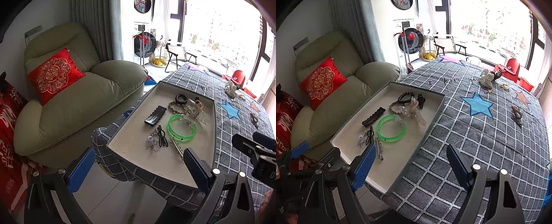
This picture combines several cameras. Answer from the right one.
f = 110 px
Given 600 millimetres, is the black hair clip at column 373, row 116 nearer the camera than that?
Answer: Yep
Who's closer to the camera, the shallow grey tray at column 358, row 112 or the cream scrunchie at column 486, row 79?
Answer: The shallow grey tray
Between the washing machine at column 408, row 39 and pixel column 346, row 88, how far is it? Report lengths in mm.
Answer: About 1388 millimetres
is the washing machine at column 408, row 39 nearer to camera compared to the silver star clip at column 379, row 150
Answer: Nope
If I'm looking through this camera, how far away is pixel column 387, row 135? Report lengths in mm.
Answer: About 256 millimetres
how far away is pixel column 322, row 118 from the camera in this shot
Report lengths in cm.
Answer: About 49.1 centimetres
